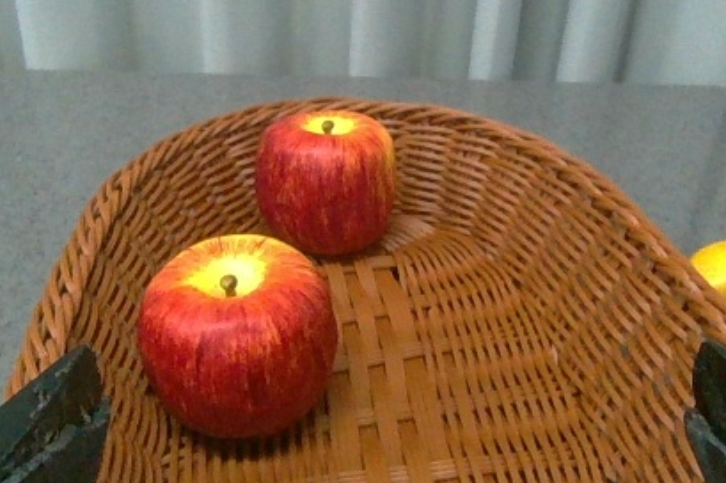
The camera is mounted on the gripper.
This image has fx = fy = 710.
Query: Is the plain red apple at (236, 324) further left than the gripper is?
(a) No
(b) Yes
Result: (b) Yes
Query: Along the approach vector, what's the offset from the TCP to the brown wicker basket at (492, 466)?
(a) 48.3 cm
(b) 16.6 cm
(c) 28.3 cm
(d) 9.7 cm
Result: (d) 9.7 cm
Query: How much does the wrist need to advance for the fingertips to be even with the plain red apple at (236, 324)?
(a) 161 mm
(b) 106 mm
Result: (b) 106 mm
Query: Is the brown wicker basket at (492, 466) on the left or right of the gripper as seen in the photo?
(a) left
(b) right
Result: (b) right
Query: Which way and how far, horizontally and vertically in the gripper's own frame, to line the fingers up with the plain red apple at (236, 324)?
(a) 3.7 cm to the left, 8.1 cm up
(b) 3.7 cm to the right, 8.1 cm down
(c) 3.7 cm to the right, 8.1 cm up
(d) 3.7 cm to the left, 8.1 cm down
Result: (d) 3.7 cm to the left, 8.1 cm down
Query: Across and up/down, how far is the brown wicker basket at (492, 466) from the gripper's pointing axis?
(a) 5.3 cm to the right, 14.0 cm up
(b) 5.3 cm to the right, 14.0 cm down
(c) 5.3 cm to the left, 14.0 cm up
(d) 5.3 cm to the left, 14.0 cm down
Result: (b) 5.3 cm to the right, 14.0 cm down
